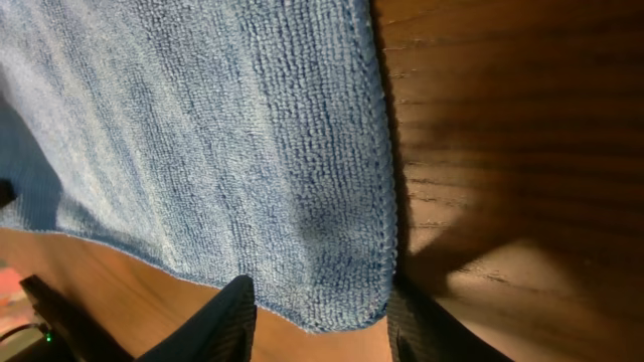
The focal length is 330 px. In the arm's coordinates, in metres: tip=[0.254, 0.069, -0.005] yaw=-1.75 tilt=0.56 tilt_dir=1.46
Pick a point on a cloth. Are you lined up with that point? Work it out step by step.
Cloth: pixel (195, 152)
Spot straight below the gripper: (336, 277)
Gap right in the picture ~ -0.061 m
Gap up in the picture ~ 0.029 m
Picture right, in the arm's axes = (cos(yaw), sin(yaw)) = (cos(-1.75), sin(-1.75)) = (-0.178, -0.984)
Picture up, in the arm's axes = (-sin(yaw), cos(yaw)) = (0.984, -0.178)
Move = gap right * picture right + gap up * picture up = -0.061 * (-0.178, -0.984) + 0.029 * (0.984, -0.178) = (0.039, 0.055) m
Goal = tip + move = (0.254, 0.069) + (0.039, 0.055) = (0.293, 0.124) m
Distance to move = sqrt(0.039**2 + 0.055**2) = 0.067 m
Lined up (within 0.02 m)? 0.067 >= 0.02, so no
